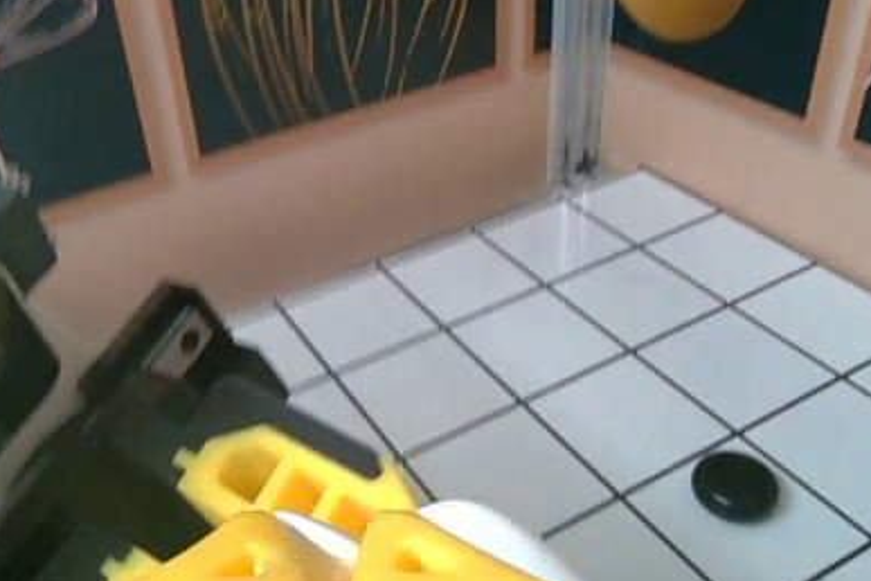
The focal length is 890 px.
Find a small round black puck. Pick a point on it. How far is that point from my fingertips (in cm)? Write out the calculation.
Where the fingertips would meet: at (331, 571), depth ≈ 9.3 cm
Small round black puck: at (734, 483), depth ≈ 53.5 cm
Ahead = object depth - fingertip depth = 53.5 - 9.3 = 44.2 cm
Right of the fingertips ≈ 25.4 cm
Down from the fingertips ≈ 11.0 cm
Total distance = sqrt(ahead^2 + right^2 + down^2) = sqrt(44.2^2 + 25.4^2 + 11.0^2) = 52.2 cm
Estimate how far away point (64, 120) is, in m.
0.685
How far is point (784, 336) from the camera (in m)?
0.657
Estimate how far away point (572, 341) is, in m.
0.679
